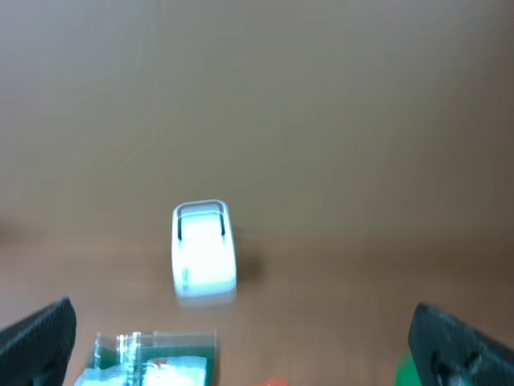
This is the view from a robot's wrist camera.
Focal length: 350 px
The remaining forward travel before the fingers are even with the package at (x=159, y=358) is 7.4 inches.
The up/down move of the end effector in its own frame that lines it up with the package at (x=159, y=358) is 9.6 inches down.
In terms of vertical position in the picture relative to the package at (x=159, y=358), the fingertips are further up.
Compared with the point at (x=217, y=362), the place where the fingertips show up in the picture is higher.
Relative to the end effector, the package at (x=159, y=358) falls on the left.
